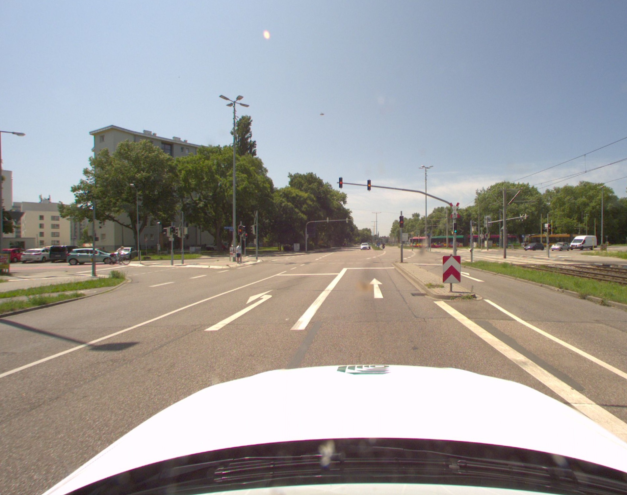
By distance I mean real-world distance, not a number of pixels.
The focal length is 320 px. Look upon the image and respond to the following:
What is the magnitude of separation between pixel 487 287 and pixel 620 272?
41.9 feet

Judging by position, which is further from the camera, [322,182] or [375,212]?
[375,212]

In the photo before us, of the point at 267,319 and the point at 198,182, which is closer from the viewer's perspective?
the point at 267,319

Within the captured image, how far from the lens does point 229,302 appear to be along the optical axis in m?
8.97

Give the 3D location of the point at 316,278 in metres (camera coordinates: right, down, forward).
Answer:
(0.24, 1.35, 14.07)

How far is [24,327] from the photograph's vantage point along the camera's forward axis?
738cm

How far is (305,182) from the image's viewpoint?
6732cm

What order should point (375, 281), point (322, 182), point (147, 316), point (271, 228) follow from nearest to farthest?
point (147, 316), point (375, 281), point (271, 228), point (322, 182)

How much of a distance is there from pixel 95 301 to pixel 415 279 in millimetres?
10299

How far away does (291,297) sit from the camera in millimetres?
9329

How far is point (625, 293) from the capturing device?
7751mm

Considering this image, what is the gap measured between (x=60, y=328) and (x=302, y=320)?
187 inches

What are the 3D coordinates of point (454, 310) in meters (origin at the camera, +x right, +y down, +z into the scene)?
(3.15, 1.38, 6.73)

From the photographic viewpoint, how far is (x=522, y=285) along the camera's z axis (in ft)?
34.5

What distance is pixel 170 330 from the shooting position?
6343mm

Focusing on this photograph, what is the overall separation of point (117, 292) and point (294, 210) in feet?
145

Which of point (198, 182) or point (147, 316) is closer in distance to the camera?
point (147, 316)

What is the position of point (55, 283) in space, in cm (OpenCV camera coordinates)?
(-1184, 164, 1689)

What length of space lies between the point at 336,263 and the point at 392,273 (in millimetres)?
8391

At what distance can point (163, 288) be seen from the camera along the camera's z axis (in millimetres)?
13016

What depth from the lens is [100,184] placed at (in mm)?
51364

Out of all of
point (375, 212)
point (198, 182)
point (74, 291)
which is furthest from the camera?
point (375, 212)

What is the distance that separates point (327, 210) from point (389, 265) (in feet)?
153
